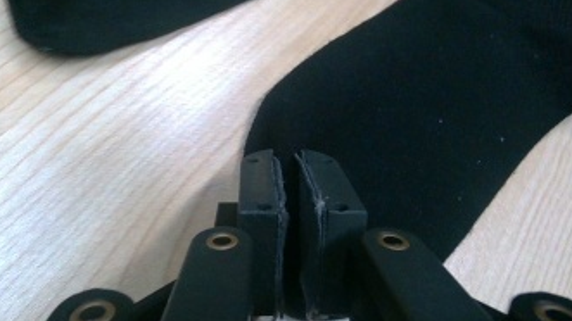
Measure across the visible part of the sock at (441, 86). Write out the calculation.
Real size ~ 7.9 cm
Endpoints: (373, 19), (518, 162)
Size in pixels = sqrt((518 - 373)**2 + (162 - 19)**2) = 204 px
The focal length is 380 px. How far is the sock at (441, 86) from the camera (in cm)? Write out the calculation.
Depth = focal length * real size / size in pixels = 380 * 7.9 / 204 = 14.7 cm
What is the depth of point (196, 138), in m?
0.12
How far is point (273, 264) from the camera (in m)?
0.08
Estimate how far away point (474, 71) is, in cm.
14.9
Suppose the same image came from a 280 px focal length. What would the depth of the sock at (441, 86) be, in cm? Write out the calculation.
Depth = focal length * real size / size in pixels = 280 * 7.9 / 204 = 10.8 cm
